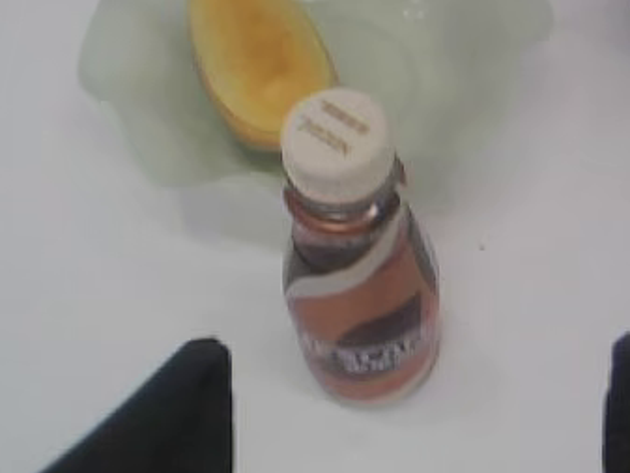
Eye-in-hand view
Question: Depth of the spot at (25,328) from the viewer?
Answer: The range from the camera to the spot at (25,328) is 431 mm.

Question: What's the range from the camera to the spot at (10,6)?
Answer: The spot at (10,6) has a depth from the camera of 530 mm.

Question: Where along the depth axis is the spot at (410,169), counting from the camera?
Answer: The spot at (410,169) is at a depth of 444 mm.

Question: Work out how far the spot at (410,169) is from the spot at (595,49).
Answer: As the crow flies, the spot at (410,169) to the spot at (595,49) is 122 mm.

